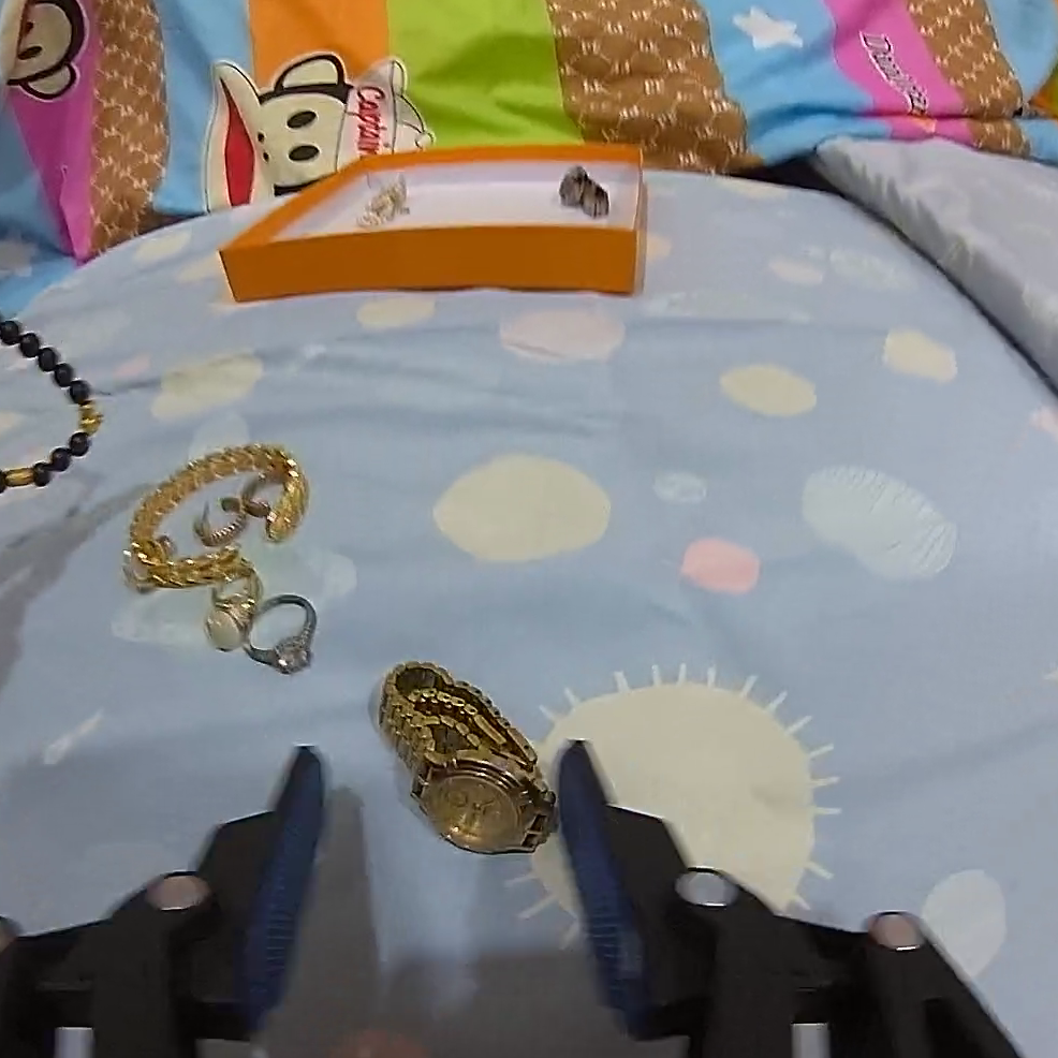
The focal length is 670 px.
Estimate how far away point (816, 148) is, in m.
0.368
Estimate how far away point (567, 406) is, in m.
0.212
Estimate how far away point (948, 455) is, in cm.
17.1
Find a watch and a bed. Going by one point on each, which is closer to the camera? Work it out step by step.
Watch: at (467, 755), depth ~ 12.6 cm
Bed: at (762, 546), depth ~ 16.0 cm
Comparison: 12.6 < 16.0
Closer to the camera: watch
